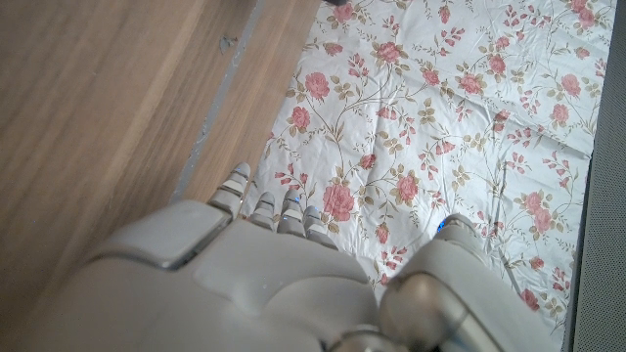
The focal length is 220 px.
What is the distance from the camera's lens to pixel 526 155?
60.0cm

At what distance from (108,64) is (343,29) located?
575mm

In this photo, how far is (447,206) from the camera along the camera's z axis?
0.553 meters

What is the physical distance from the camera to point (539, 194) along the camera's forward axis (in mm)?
588

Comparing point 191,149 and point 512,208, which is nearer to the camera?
point 191,149

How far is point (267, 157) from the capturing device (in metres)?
0.512

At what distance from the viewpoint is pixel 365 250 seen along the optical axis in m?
0.519

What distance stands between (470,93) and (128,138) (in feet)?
2.395

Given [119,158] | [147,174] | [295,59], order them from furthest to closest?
1. [295,59]
2. [147,174]
3. [119,158]

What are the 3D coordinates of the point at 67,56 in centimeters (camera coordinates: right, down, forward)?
(-11.3, -5.3, 9.8)

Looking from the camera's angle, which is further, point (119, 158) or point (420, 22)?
point (420, 22)

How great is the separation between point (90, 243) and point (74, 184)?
4.4cm

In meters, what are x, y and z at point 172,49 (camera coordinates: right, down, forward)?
(-0.103, -0.088, 0.155)

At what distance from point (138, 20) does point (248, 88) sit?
0.602 ft

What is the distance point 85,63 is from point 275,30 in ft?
0.922

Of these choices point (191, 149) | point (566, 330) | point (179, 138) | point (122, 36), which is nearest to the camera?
point (122, 36)

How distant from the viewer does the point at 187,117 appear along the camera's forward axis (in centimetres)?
19.5

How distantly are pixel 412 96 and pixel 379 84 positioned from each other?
0.094 meters

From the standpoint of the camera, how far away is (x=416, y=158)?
56.1 cm

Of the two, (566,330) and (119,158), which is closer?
(119,158)

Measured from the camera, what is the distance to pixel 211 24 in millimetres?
186

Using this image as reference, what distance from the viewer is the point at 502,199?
0.576m

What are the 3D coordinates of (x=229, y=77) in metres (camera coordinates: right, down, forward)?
(-0.098, -0.110, 0.244)
